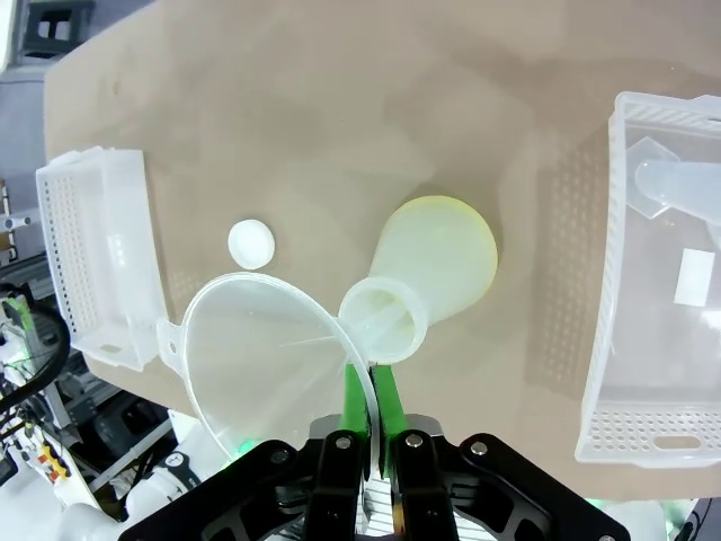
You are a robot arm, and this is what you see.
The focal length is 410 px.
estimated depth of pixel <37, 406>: 133 cm
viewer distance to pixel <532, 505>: 8 cm
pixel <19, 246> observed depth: 211 cm
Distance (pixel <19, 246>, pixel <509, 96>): 309 cm
